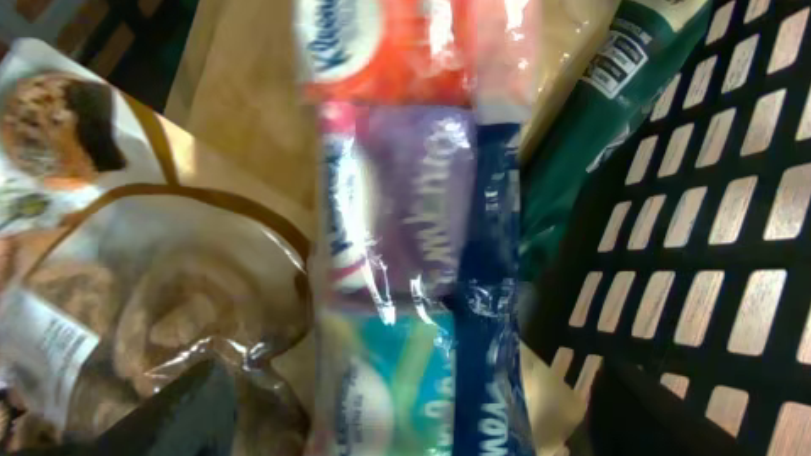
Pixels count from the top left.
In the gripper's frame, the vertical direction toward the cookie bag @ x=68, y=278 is down.
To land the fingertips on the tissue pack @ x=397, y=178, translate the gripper 0.6 centimeters left, 1.3 centimeters up and 5.8 centimeters forward.
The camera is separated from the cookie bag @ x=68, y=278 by 19.0 centimeters.
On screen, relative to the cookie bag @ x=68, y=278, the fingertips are lower.
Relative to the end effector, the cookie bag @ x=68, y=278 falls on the left.
